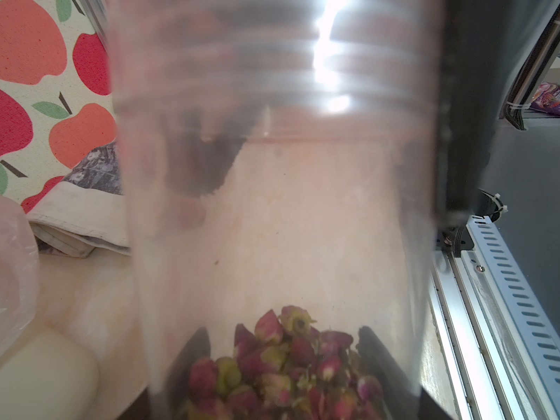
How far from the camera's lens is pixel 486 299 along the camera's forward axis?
30.4 cm

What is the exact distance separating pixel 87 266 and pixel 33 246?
0.849 feet

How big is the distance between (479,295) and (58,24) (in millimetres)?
940

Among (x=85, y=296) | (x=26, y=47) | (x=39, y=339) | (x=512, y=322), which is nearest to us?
(x=39, y=339)

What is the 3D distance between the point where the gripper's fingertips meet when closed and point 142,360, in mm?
301

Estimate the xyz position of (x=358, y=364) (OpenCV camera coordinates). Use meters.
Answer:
(0.025, 0.047, 0.076)

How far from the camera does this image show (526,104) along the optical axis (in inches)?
20.35

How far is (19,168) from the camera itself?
0.482 m

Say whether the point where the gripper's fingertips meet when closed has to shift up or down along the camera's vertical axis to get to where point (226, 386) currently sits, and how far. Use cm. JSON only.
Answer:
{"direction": "down", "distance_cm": 16.2}

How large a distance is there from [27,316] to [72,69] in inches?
24.60

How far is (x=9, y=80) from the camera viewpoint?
46.2 cm

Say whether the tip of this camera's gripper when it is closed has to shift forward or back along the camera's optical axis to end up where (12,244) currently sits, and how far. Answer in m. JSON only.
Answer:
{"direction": "forward", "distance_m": 0.086}

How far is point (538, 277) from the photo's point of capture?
314 mm

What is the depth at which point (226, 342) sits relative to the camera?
12.51 inches

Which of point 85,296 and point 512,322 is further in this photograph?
point 85,296

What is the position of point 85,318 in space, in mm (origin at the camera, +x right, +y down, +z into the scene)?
(-284, 148, 350)

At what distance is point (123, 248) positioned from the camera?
1.245 feet

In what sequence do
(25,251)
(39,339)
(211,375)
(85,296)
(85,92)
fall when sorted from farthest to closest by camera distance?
(85,92) > (85,296) > (39,339) > (25,251) > (211,375)

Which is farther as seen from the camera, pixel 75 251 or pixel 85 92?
pixel 85 92

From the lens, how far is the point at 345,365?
26.8 centimetres

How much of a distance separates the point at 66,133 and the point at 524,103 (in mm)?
1058

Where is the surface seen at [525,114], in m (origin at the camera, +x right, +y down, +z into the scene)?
(0.622, -0.225, 0.576)

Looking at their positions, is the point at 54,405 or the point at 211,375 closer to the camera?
the point at 211,375

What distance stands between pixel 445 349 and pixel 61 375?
41.8 centimetres

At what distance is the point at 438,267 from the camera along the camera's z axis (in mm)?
341

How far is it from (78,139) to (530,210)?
0.954 metres

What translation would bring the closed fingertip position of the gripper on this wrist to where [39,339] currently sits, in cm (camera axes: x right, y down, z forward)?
(-22.5, 6.3, 12.8)
